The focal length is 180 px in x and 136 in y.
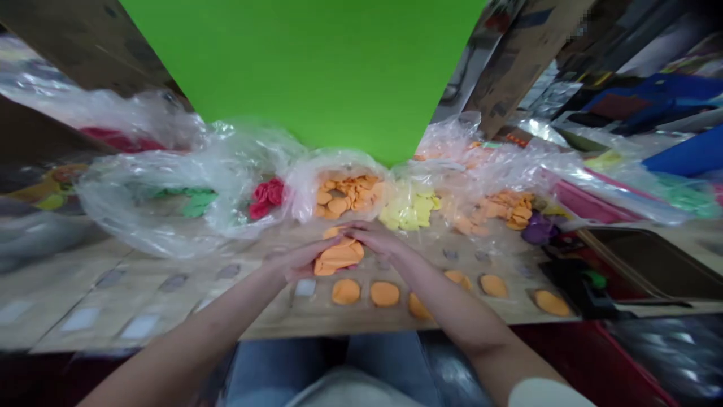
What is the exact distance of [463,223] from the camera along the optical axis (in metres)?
0.537

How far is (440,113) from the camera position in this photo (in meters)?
1.155

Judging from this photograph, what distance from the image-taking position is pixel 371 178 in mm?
625

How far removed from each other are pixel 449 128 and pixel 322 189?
0.579 metres

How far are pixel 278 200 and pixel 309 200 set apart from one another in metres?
0.138

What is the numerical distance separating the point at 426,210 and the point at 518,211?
0.316m

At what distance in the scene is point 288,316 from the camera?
344 millimetres

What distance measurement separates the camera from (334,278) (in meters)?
0.397

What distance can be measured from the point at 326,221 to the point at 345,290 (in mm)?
217

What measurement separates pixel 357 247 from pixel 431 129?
0.637 meters

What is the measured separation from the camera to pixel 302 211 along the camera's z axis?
44.9 centimetres

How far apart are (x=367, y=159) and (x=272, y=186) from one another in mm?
290

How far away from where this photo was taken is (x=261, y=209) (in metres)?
0.495

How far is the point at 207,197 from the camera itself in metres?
0.529

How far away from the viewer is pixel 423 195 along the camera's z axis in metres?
0.597

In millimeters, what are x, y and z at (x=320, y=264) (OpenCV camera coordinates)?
(-75, 139, 296)

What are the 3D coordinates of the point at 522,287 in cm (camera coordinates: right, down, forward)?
(38.0, 27.3, 42.9)

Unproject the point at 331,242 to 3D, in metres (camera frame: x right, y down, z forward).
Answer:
(-0.056, 0.088, 0.292)
